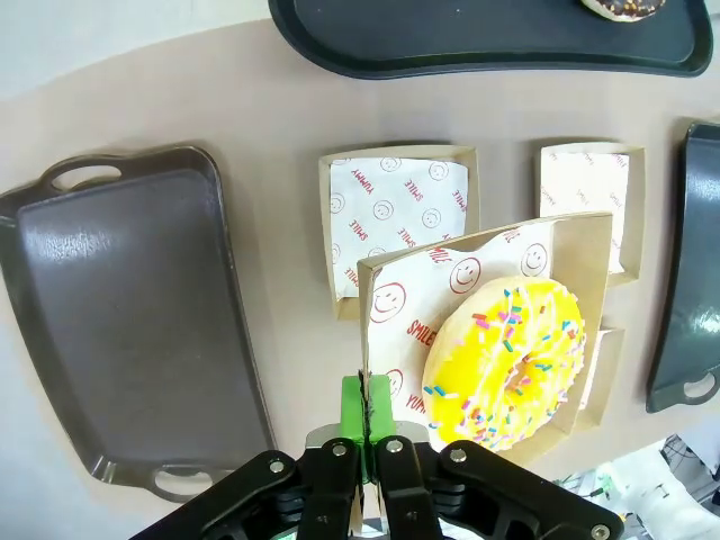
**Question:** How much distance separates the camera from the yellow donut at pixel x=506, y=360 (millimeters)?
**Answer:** I'd say 167 mm.

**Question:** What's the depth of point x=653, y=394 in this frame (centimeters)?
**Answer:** Roughly 44.1 cm.

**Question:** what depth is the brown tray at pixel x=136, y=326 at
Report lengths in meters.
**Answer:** That's 0.377 m.

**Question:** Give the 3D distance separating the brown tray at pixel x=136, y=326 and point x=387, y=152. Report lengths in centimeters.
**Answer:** I get 30.2 cm.

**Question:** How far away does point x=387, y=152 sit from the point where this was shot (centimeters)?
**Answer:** It's 33.5 cm away.

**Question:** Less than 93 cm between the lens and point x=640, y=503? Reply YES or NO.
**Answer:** YES

